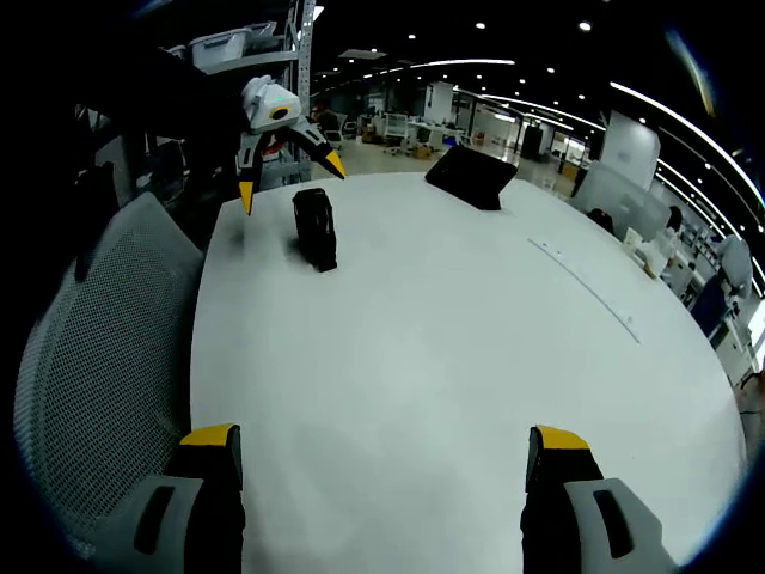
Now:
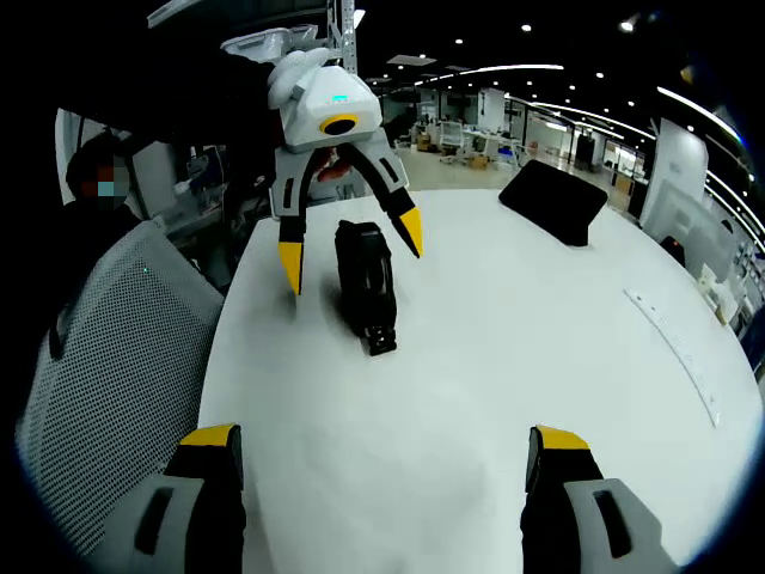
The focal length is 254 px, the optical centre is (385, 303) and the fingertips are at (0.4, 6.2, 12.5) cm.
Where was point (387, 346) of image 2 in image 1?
[331, 264]
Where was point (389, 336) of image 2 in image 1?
[332, 257]
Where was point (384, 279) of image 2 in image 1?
[327, 219]
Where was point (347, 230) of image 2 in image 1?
[301, 195]
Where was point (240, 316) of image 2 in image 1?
[218, 279]
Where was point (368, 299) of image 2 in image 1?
[317, 234]
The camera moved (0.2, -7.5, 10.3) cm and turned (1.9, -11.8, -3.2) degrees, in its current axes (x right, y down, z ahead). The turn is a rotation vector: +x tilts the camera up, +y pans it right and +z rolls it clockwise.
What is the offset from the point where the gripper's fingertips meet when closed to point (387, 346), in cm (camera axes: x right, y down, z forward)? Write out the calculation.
Same point in image 1: (331, 264)
Lens distortion: small
With the camera's turn undone = (331, 264) rotated by (-1.9, 11.8, 3.2) degrees = (386, 272)
Parallax in y = 272 - 346 = -74 px
Pixels from centre = 272 - 303 = -31 px
Depth = (focal length · move down - pixels from centre · move ahead) / parallax = (254 · (-7.5) - (-31) · 10.3) / (-74) = (-1905 - (-319.3)) / (-74) = -1585.7 / (-74) = 21.4 cm
Right of the camera = (x - centre x) · depth / focal length = (387 - 385) · 21.4 / 254 = 0.2 cm
Down from the camera = (y - centre y) · depth / focal length = (346 - 303) · 21.4 / 254 = 3.6 cm
Offset = (right, down, depth) - fingertips = (0.2, 3.6, 21.4) - (0.4, 6.2, 12.5) = (-0.2, -2.6, 8.9) cm
If I closed now, would that point be between the fingertips? no
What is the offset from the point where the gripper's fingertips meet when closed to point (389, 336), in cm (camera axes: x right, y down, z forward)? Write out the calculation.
Same point in image 1: (332, 257)
Lens distortion: small
With the camera's turn undone = (332, 257) rotated by (-1.9, 11.8, 3.2) degrees = (388, 265)
Parallax in y = 265 - 336 = -71 px
Pixels from centre = 265 - 303 = -38 px
Depth = (focal length · move down - pixels from centre · move ahead) / parallax = (254 · (-7.5) - (-38) · 10.3) / (-71) = (-1905 - (-391.4)) / (-71) = -1513.6 / (-71) = 21.3 cm
Right of the camera = (x - centre x) · depth / focal length = (389 - 385) · 21.3 / 254 = 0.3 cm
Down from the camera = (y - centre y) · depth / focal length = (336 - 303) · 21.3 / 254 = 2.8 cm
Offset = (right, down, depth) - fingertips = (0.3, 2.8, 21.3) - (0.4, 6.2, 12.5) = (-0.1, -3.4, 8.8) cm
If I closed now, would that point be between the fingertips? no
